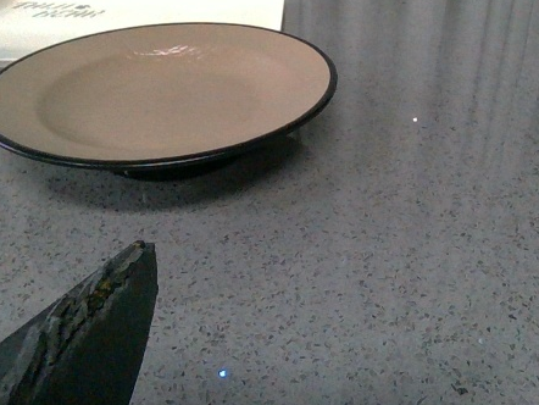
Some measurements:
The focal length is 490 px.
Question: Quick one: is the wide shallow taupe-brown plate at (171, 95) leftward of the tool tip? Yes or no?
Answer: yes

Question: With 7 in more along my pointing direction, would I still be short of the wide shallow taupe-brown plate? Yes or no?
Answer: yes

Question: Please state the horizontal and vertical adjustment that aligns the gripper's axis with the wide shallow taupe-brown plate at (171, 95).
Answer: left 4.3 in / down 3.1 in

